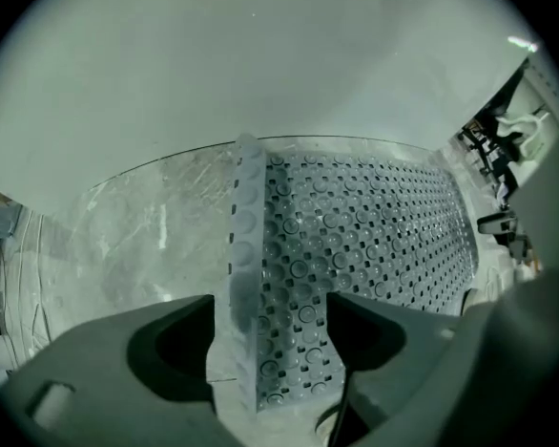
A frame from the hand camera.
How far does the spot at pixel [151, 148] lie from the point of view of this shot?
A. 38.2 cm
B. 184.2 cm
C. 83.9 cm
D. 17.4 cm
D
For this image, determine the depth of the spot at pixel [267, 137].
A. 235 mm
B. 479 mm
A
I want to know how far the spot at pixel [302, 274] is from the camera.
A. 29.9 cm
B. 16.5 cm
B
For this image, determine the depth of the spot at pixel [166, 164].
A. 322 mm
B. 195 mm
B
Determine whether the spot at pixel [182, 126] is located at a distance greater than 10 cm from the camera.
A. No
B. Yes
B
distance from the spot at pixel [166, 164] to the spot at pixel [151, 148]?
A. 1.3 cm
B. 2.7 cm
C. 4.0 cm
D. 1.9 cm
C
